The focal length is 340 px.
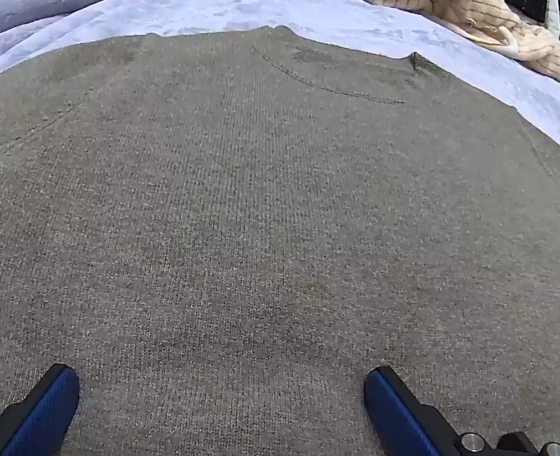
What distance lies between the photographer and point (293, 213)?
0.133 m

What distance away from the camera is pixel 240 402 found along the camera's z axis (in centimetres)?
8.3

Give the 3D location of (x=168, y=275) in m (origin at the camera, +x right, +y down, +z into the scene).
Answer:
(-0.036, 0.015, 0.105)

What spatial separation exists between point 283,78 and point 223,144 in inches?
3.35

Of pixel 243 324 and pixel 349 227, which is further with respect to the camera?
pixel 349 227

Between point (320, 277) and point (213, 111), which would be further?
point (213, 111)

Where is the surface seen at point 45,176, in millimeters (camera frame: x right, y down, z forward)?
(-95, -24, 117)

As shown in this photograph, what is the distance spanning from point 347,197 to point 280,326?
6.7cm

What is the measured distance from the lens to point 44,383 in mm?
68

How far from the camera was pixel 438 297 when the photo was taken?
0.117 m

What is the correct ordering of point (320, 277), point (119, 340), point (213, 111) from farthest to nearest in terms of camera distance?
point (213, 111) → point (320, 277) → point (119, 340)

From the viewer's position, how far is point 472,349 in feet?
0.343

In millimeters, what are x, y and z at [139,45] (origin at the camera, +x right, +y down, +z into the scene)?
(-96, -140, 214)

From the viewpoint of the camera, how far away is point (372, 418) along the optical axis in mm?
86

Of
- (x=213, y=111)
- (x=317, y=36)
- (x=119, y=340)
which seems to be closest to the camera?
(x=119, y=340)

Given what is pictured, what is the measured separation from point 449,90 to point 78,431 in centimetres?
31.5

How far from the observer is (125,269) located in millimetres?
102

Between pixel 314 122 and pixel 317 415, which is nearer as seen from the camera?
pixel 317 415

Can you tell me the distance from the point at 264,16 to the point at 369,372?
31.7 centimetres

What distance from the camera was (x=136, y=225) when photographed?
115mm

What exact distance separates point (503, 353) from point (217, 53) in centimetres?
23.6

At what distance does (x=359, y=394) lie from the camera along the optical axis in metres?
0.093

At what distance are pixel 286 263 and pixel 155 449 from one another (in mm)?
71
